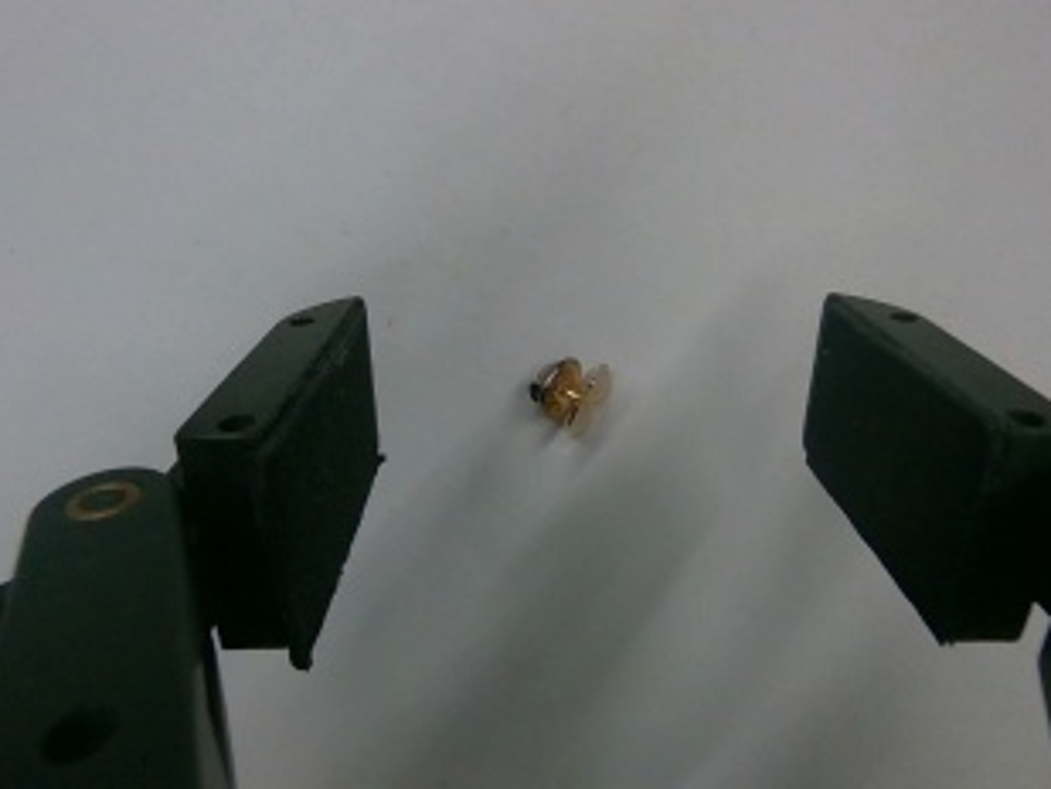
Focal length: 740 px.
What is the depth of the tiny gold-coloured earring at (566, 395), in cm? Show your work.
Actual span ~ 1.1 cm
Edge pixels: (552, 421), (582, 368)
Span in pixels = sqrt((582 - 552)**2 + (421 - 368)**2) = 61 px
Distance from the camera = focal length * actual span / span in pixels = 740 * 1.1 / 61 = 13.3 cm
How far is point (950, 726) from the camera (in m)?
0.120
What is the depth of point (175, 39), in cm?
15.1
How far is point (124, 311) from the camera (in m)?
0.138
